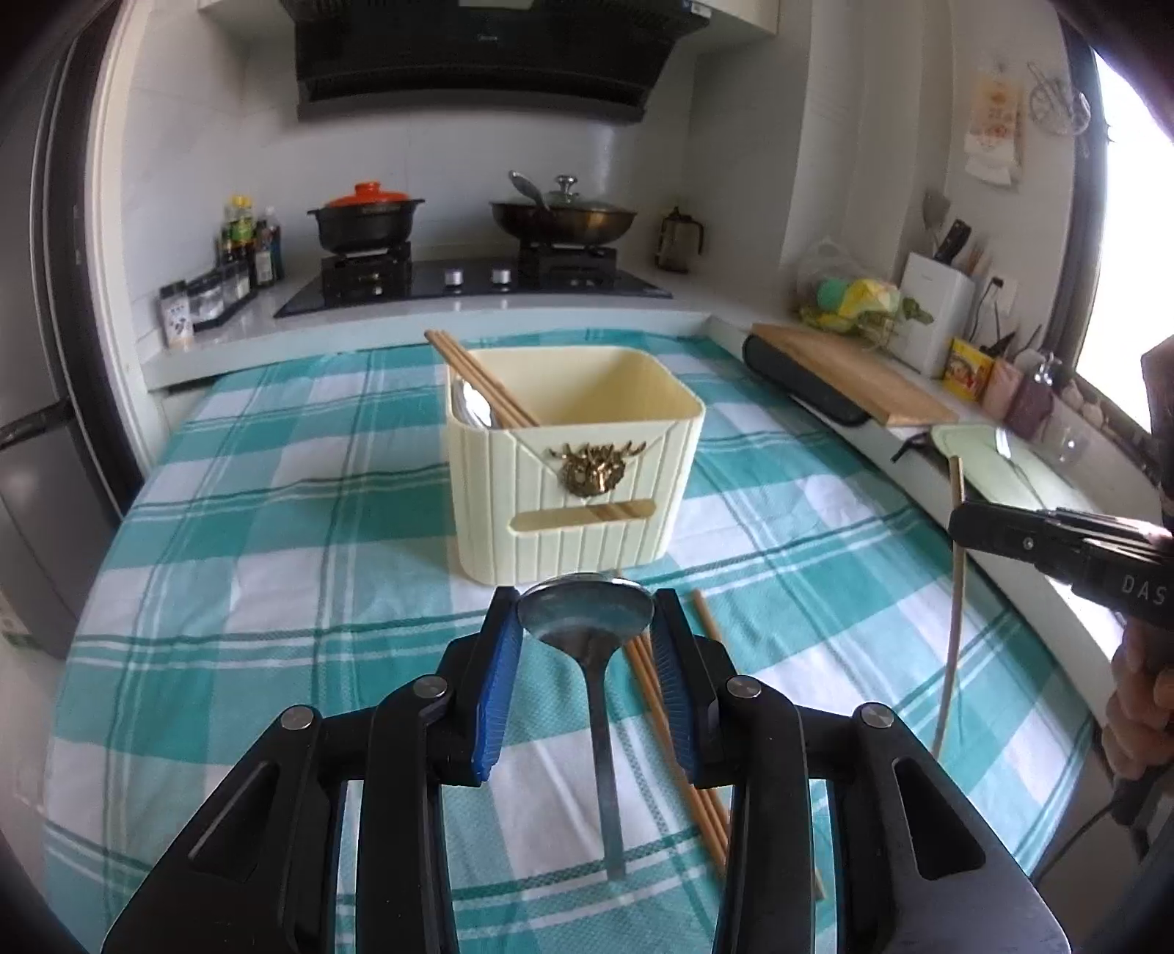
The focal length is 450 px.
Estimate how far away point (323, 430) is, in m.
0.44
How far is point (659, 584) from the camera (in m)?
0.32
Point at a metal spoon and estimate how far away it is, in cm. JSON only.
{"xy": [585, 614], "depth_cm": 11.1}
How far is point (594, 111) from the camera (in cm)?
85.8
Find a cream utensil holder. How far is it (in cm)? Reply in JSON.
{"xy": [532, 511], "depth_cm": 27.6}
